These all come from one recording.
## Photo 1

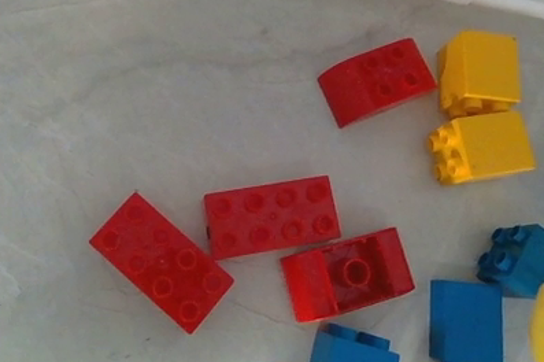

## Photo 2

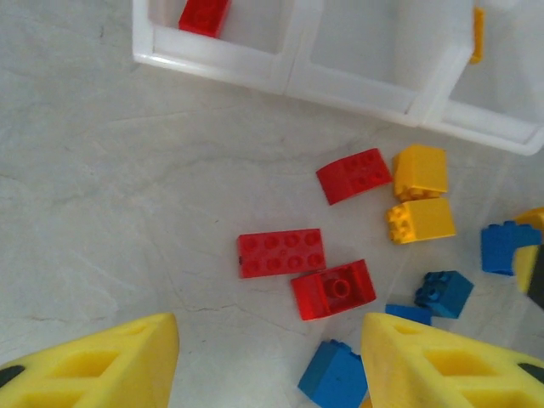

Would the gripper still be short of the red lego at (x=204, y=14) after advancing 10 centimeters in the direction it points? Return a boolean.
True

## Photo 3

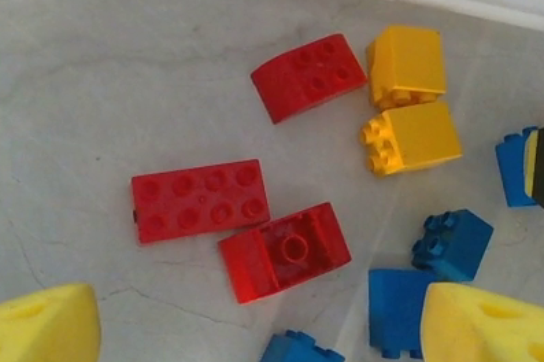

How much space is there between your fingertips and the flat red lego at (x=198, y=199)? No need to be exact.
The Euclidean distance from the gripper fingertips to the flat red lego at (x=198, y=199) is 17 centimeters.

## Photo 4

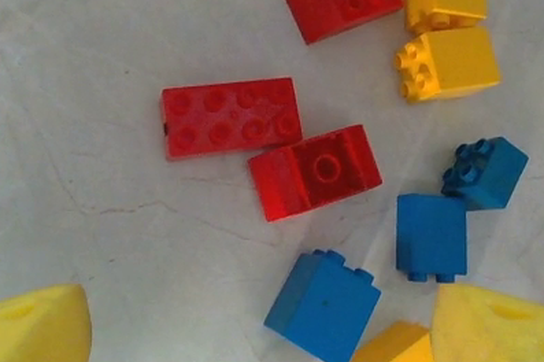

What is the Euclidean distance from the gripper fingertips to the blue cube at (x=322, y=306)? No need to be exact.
The gap between the jaw tips and the blue cube at (x=322, y=306) is about 15 centimeters.

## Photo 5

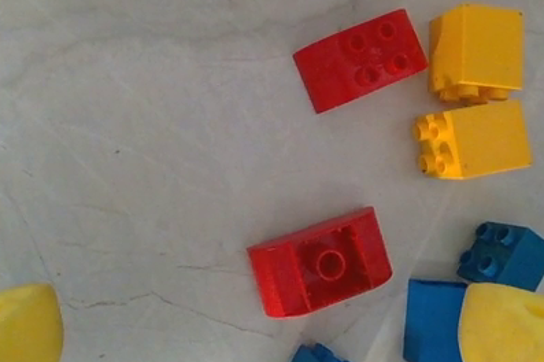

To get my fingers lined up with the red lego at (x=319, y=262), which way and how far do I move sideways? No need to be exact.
Measured left/right from the fingertips, the red lego at (x=319, y=262) sits 3 centimeters to the right.

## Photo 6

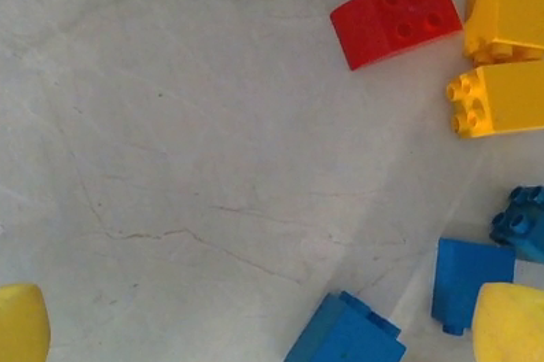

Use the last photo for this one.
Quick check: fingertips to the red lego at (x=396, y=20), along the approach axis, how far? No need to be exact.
Measured along the approach axis, the fingertips are short of the red lego at (x=396, y=20) by 18 centimeters.

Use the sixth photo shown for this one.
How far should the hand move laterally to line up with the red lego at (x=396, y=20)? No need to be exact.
The horizontal offset in the image from the tool tip to the red lego at (x=396, y=20) is 7 centimeters to the right.

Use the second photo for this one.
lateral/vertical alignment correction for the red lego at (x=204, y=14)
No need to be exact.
To point right at the red lego at (x=204, y=14), I need to shift 5 centimeters to the left and 9 centimeters up.

